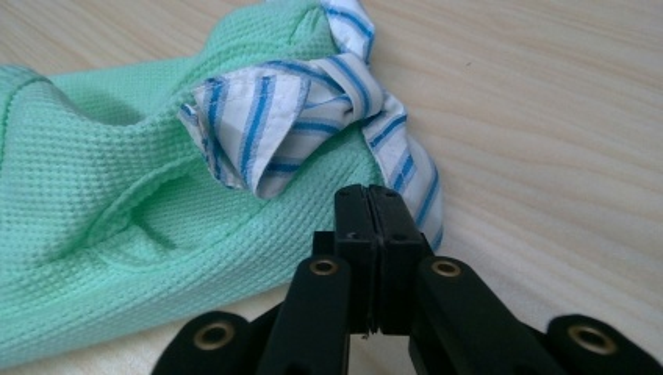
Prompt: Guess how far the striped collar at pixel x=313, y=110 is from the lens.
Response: 0.096 m

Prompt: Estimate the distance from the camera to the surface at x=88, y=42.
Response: 0.191 m

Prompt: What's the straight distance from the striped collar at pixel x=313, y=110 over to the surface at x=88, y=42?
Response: 0.173 m

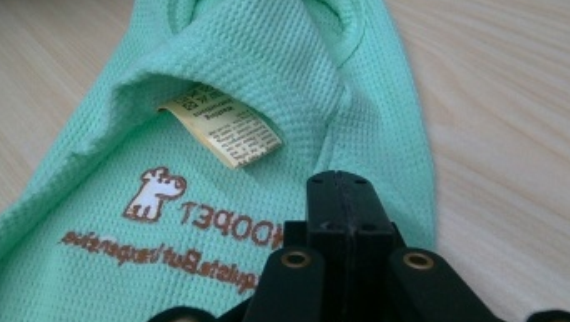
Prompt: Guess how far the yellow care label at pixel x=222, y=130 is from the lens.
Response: 0.118 m

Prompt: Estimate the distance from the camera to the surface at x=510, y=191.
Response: 0.127 m

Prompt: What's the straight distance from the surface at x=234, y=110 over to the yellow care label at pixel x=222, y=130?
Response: 0.011 m

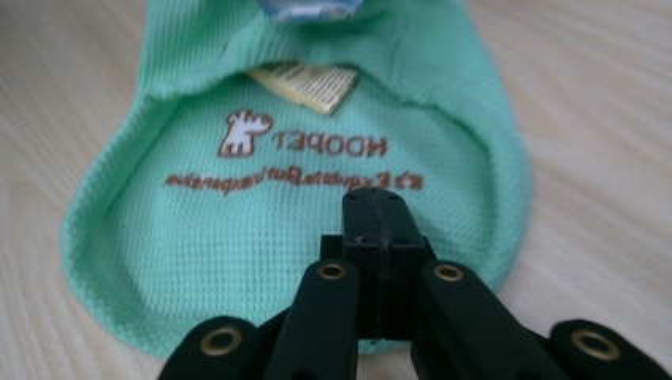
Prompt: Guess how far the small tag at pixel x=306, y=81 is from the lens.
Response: 0.142 m

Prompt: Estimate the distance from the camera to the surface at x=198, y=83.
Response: 0.133 m

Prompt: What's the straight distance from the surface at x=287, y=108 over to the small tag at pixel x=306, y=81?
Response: 0.014 m

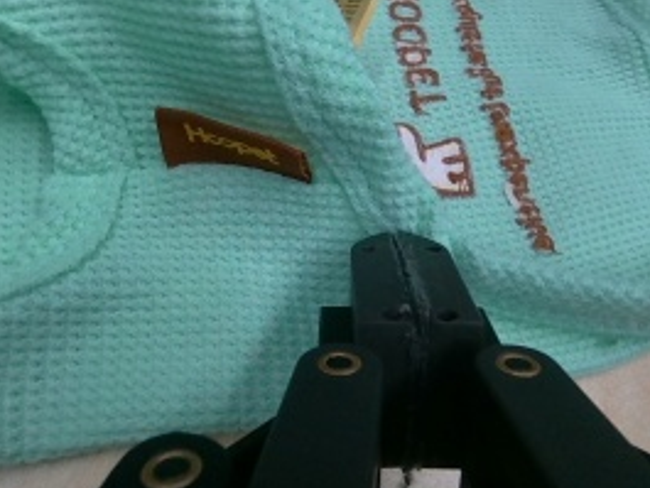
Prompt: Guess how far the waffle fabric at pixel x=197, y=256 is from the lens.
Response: 0.095 m

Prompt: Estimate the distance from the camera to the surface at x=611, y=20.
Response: 0.152 m

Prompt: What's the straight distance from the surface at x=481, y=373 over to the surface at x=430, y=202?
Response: 0.041 m

